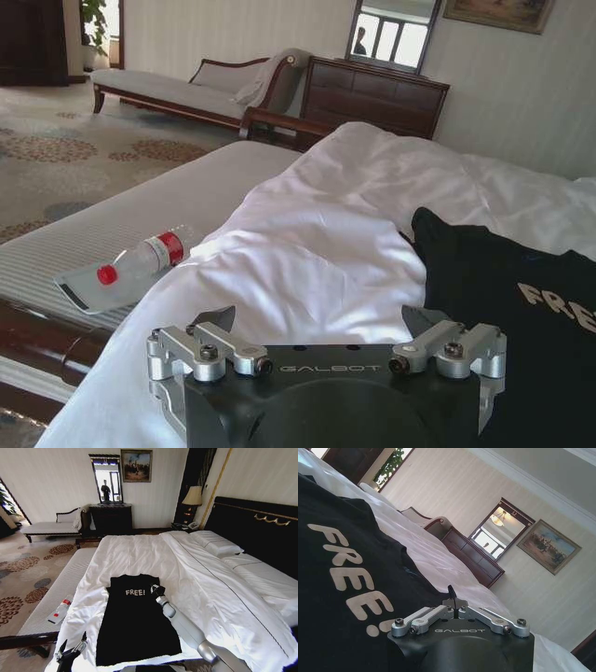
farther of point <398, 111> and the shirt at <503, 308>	Point <398, 111>.
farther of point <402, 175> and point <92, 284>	Point <402, 175>.
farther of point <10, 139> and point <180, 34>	Point <180, 34>.
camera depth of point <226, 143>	3.36 m.
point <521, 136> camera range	3.33 m.
